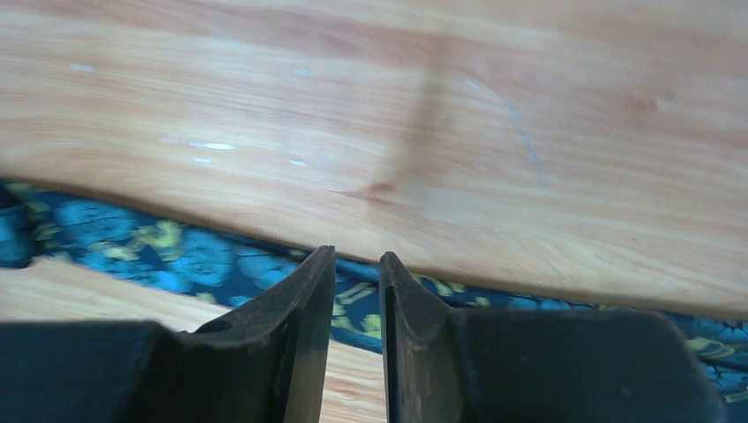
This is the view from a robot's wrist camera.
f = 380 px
Q1. Robot, is the blue-patterned fabric located at (x=177, y=257) under 80 mm from your finger tips? Write 1 for yes and 0 for no.
A1. 0

